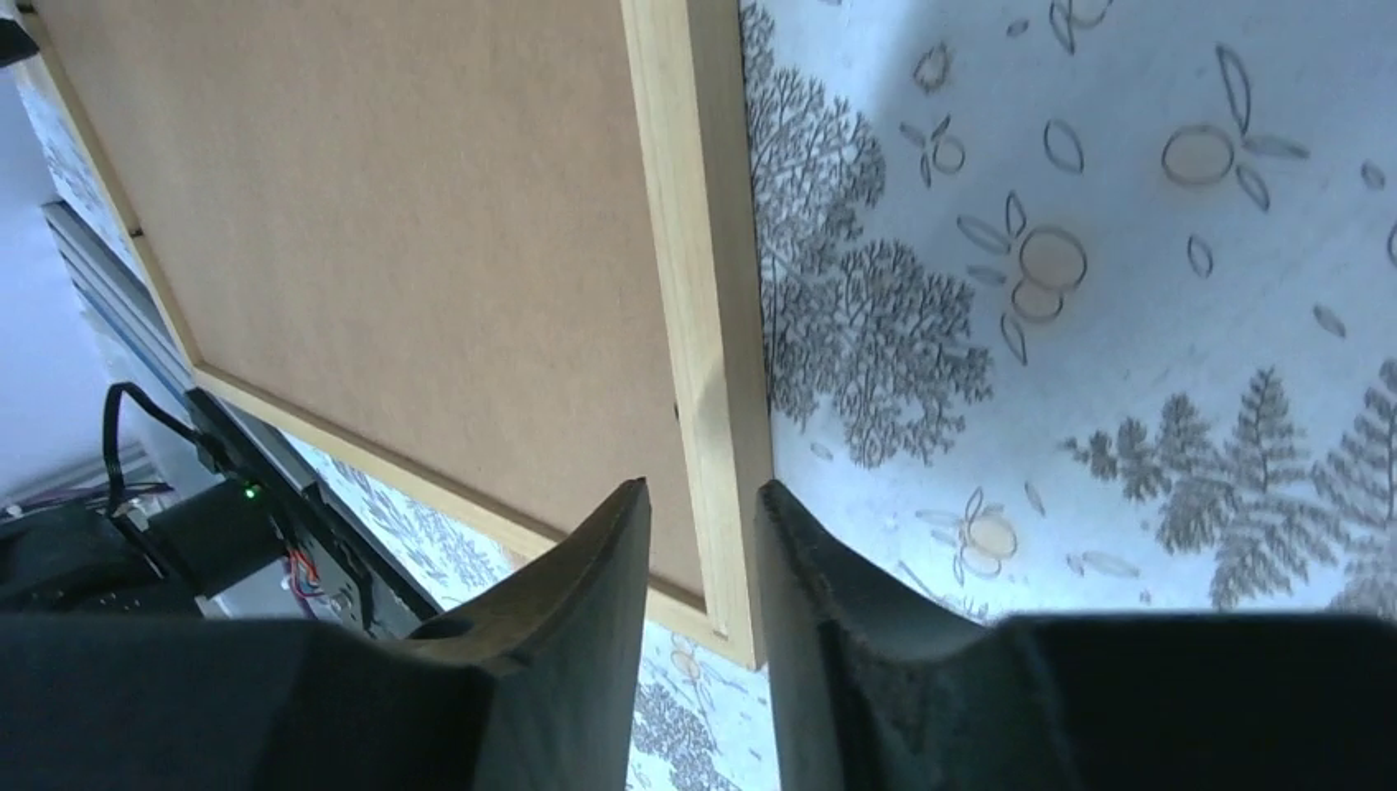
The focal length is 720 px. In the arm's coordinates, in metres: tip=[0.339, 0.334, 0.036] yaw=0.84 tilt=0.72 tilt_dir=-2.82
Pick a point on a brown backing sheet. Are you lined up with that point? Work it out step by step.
Brown backing sheet: at (376, 155)
Going straight down, the gripper lands at: (761, 442)
Offset right in the image: about -0.135 m
Offset up in the image: about 0.048 m
Image right, in the arm's axes = (cos(yaw), sin(yaw)) = (cos(0.84), sin(0.84)) = (0.667, 0.745)
Image up, in the arm's axes = (-sin(yaw), cos(yaw)) = (-0.745, 0.667)
Move = offset right * image right + offset up * image up = -0.135 * (0.667, 0.745) + 0.048 * (-0.745, 0.667) = (-0.126, -0.069) m
Goal = tip + move = (0.339, 0.334) + (-0.126, -0.069) = (0.213, 0.265) m
Distance to move = sqrt((-0.126)^2 + (-0.069)^2) = 0.144 m
Lined up (within 0.02 m)? 0.144 >= 0.02, so no
